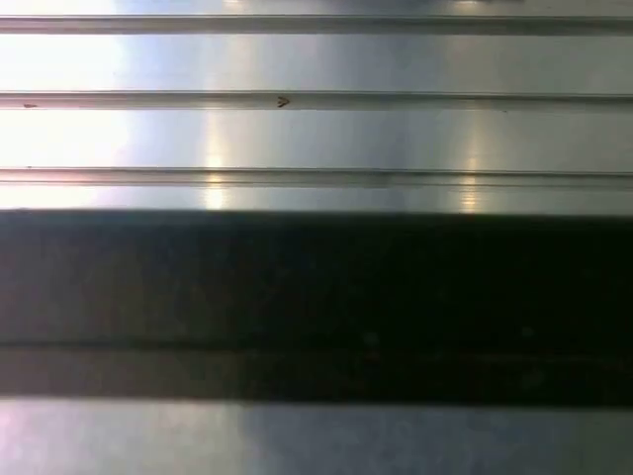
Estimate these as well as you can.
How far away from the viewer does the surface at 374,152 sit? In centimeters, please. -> 20.3 cm.
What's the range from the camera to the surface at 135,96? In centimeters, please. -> 20.4 cm.
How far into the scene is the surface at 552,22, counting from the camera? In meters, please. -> 0.198 m.
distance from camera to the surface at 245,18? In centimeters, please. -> 20.2 cm.
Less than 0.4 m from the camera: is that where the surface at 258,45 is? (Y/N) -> Y.
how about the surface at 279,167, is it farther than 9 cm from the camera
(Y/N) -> Y.
